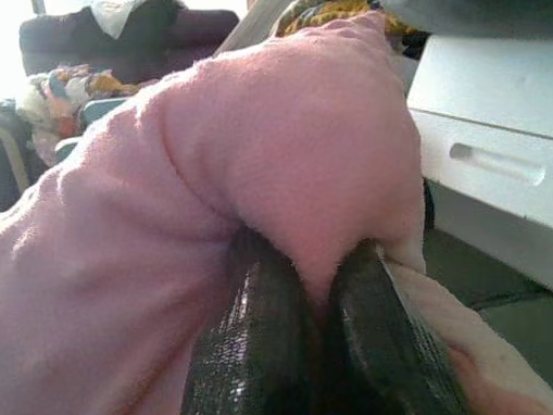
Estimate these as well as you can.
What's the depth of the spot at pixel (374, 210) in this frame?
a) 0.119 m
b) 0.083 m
b)
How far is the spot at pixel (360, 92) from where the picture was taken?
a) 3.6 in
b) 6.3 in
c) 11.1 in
a)
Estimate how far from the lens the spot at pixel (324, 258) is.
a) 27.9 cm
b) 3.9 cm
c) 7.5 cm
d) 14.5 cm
c)
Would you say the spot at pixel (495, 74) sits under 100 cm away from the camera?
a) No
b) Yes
b)
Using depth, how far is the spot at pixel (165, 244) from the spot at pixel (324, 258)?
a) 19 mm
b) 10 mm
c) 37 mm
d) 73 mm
c)
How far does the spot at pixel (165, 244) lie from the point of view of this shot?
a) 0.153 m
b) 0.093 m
b)
